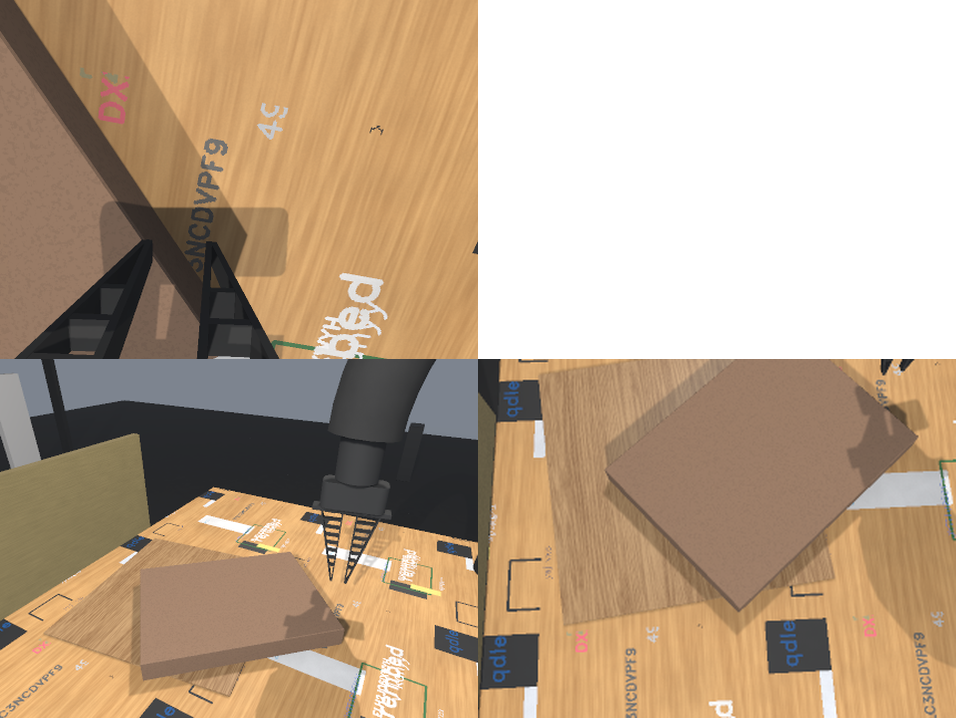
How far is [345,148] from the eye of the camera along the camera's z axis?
155 mm

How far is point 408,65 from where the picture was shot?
146 mm

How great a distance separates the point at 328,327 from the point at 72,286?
0.123 meters

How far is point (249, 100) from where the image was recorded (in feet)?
0.480

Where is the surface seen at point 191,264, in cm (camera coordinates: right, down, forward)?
(-2.2, 4.0, 16.7)

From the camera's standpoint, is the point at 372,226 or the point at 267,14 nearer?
the point at 267,14

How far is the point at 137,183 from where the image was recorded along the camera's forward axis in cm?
15.4

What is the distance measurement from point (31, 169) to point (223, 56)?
3.23 inches

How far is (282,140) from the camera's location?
0.152 metres

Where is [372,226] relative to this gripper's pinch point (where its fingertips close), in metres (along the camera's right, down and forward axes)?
(0.077, 0.000, 0.063)

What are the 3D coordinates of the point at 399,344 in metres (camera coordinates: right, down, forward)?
(0.080, 0.083, 0.188)

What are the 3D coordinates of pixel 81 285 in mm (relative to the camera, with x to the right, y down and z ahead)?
(-60, 41, 133)

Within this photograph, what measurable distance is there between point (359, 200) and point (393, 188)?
15mm

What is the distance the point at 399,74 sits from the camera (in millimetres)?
147

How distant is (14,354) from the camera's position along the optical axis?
0.141m

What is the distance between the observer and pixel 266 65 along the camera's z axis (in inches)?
5.61

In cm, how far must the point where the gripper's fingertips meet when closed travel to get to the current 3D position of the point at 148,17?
9.0

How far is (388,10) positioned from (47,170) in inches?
5.41

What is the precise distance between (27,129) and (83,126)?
0.063ft

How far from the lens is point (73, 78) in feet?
0.455

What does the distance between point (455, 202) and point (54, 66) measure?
0.176 meters
